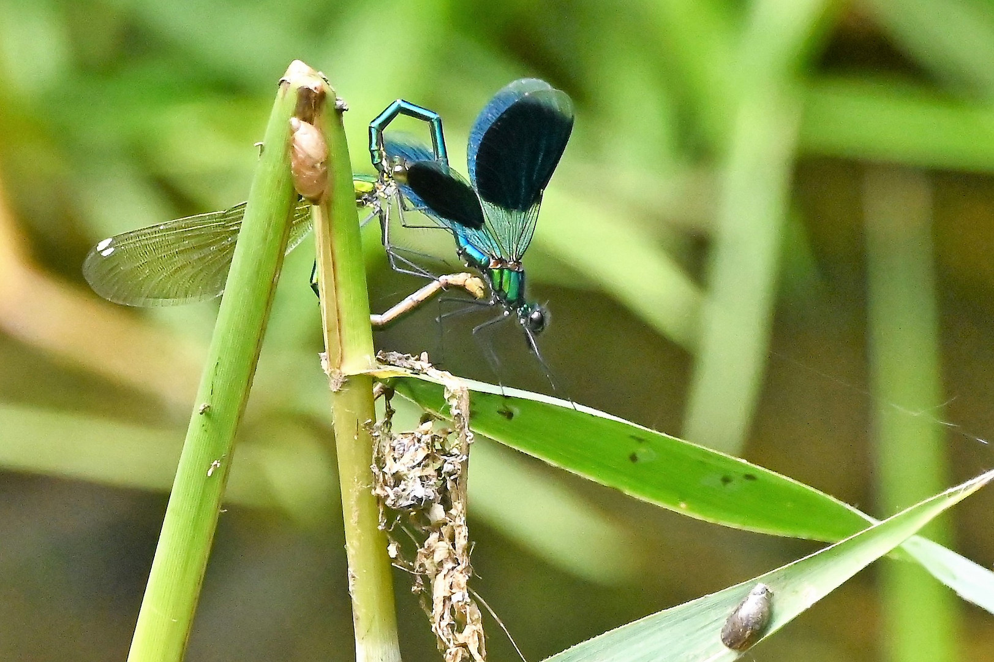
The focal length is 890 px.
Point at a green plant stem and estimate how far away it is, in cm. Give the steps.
Position in the image: (354, 397)
Opposite edges: (330, 91), (374, 660)
Size in pixels = √((374 − 330)² + (660 − 91)²) = 571 px
Physical size ≈ 7.5 cm
Depth = focal length × physical size / size in pixels = 890 × 7.5 / 571 = 11.7 cm
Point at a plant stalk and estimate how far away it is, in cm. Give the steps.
Position in the image: (222, 395)
Opposite edges: (157, 659), (301, 67)
Size in pixels = √((301 − 157)² + (659 − 67)²) = 609 px
Physical size ≈ 7.5 cm
Depth = focal length × physical size / size in pixels = 890 × 7.5 / 609 = 11.0 cm
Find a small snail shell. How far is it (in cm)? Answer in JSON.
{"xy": [308, 159], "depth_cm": 10.7}
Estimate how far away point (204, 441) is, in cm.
10.9
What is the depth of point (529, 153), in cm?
17.3
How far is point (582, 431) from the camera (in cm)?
12.5
